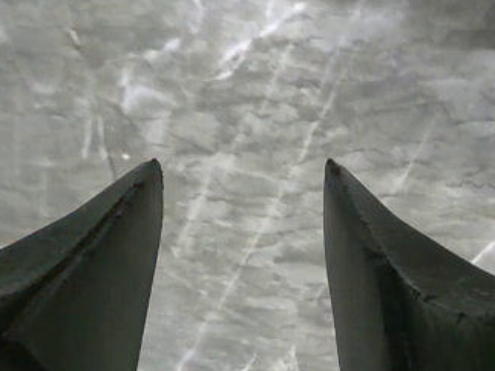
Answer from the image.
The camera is 15.8 cm above the countertop.
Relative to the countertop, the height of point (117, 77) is 0.0 cm.
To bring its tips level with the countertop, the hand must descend 5.8 cm.
